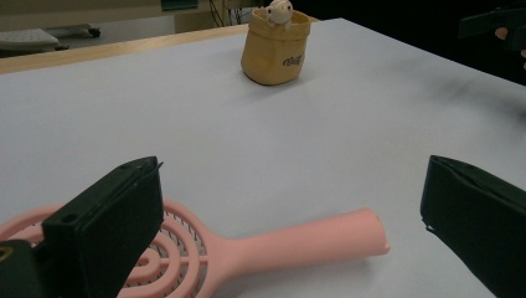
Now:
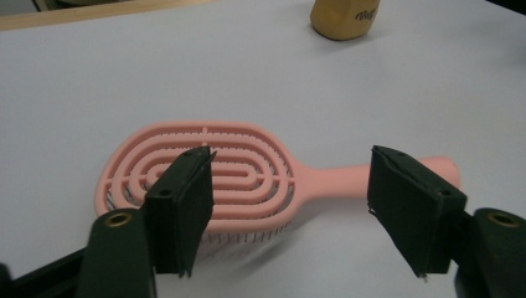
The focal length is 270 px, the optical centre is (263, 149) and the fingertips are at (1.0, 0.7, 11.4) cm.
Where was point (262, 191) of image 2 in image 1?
[164, 282]
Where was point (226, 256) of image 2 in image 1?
out of view
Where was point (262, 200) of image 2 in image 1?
[164, 293]
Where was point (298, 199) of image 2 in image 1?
[210, 283]
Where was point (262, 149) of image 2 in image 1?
[168, 224]
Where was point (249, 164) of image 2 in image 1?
[153, 246]
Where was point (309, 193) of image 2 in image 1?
[226, 271]
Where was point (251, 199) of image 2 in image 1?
[148, 295]
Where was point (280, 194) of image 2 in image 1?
[188, 280]
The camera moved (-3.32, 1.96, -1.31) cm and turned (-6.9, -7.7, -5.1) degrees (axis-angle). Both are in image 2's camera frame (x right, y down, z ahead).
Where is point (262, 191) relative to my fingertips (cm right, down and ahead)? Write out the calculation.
Same point in image 1: (164, 282)
Lens distortion: small
With the camera's turn undone = (164, 282) rotated by (6.9, 7.7, 5.1) degrees = (198, 233)
Disparity in x = 198 - 262 = -64 px
Pixels from centre = 198 - 263 = -65 px
Depth = (focal length * move right - pixels from centre * move ahead) / disparity = (270 * (-3.32) - (-65) * (-1.31)) / (-64) = (-896.4 - 85.15) / (-64) = -981.55 / (-64) = 15.3 cm
Right of the camera = (x - centre x) * depth / focal length = (262 - 263) * 15.3 / 270 = -0.1 cm
Down from the camera = (y - centre y) * depth / focal length = (191 - 149) * 15.3 / 270 = 2.4 cm
From the fingertips = (right, down, depth) - fingertips = (-0.1, 2.4, 15.3) - (1.0, 0.7, 11.4) = (-1.1, 1.7, 3.9) cm
Would closing now pinch that exact spot? no
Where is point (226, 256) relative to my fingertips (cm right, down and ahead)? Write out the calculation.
Same point in image 1: out of view, so can't triangulate
Estimated depth: about 15.6 cm
Right of the camera = (x - centre x) * depth / focal length = (226 - 263) * 15.6 / 270 = -2.1 cm
Down from the camera = (y - centre y) * depth / focal length = (256 - 149) * 15.6 / 270 = 6.2 cm
From the fingertips = (right, down, depth) - fingertips = (-2.1, 6.2, 15.6) - (1.0, 0.7, 11.4) = (-3.1, 5.5, 4.2) cm
Would closing now pinch that exact spot? no
